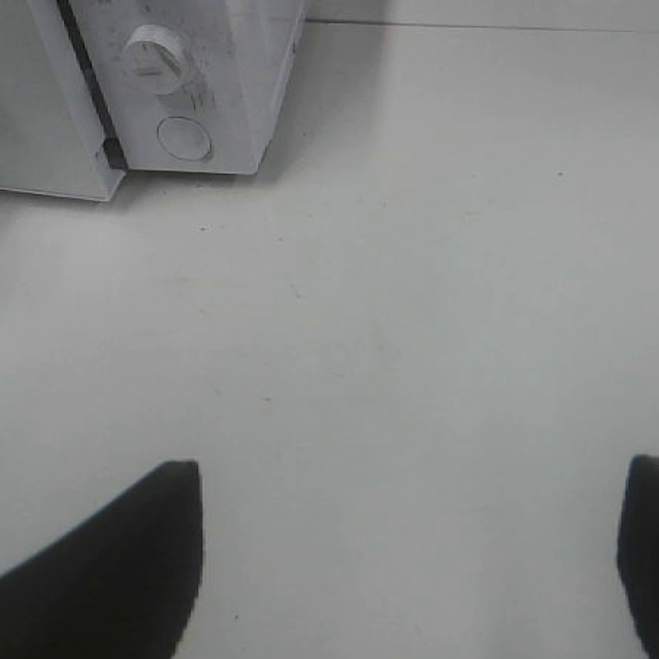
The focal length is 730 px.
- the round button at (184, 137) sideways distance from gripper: 0.146 metres left.
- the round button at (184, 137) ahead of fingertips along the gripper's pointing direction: 0.411 metres.
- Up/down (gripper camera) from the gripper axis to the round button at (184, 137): Up.
